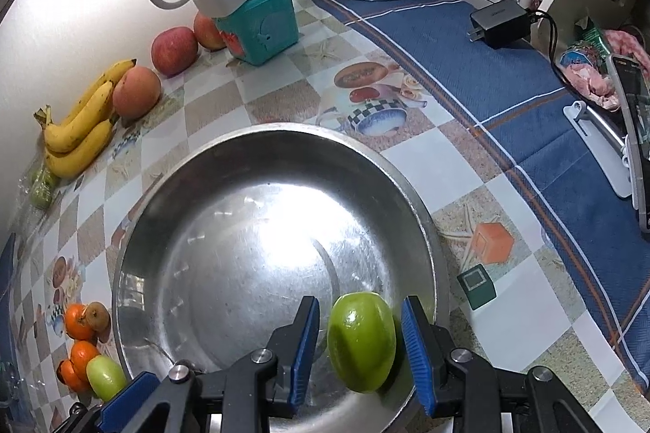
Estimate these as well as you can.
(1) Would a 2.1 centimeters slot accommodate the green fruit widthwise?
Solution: Nope
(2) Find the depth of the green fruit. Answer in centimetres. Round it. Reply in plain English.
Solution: Maybe 13 centimeters.
